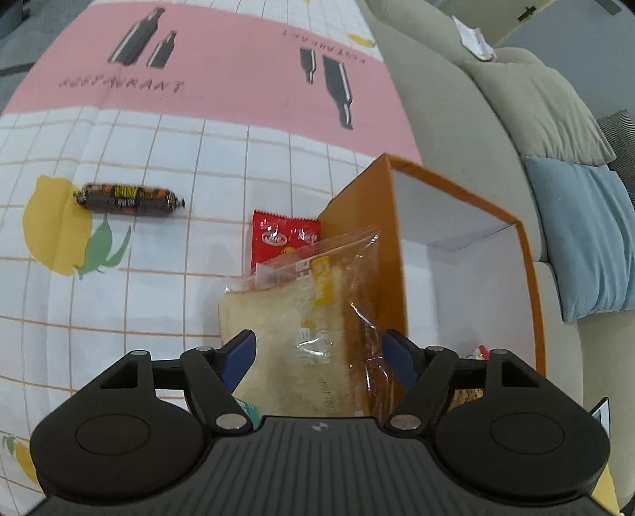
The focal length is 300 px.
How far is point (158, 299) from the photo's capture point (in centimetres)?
20.3

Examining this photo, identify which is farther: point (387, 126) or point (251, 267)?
point (387, 126)

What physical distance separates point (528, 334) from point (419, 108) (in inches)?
17.17

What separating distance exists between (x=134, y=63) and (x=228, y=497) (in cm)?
40.7

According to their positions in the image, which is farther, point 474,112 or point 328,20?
point 474,112

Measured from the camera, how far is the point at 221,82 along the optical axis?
28.9 cm

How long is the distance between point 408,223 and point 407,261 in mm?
52

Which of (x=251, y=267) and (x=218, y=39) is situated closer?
(x=251, y=267)

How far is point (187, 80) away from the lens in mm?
269

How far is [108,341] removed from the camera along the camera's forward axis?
0.17 meters

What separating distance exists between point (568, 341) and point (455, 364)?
27.21 inches

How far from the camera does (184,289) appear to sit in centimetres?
21.5

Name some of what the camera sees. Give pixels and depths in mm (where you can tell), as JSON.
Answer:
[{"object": "dark sausage stick", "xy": [128, 198], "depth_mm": 193}, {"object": "orange box", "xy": [365, 222]}, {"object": "blue cushion", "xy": [583, 238]}, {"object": "grey sofa", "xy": [456, 119], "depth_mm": 536}, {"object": "clear-wrapped bread pack", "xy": [305, 329]}]

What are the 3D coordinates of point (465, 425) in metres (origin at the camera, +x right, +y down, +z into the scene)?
(0.033, 0.036, 0.055)

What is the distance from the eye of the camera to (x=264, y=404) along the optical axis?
6.78 inches

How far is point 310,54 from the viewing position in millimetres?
383

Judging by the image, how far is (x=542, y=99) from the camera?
61.1 cm

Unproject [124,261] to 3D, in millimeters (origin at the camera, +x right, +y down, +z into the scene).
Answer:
(-153, -5, 197)
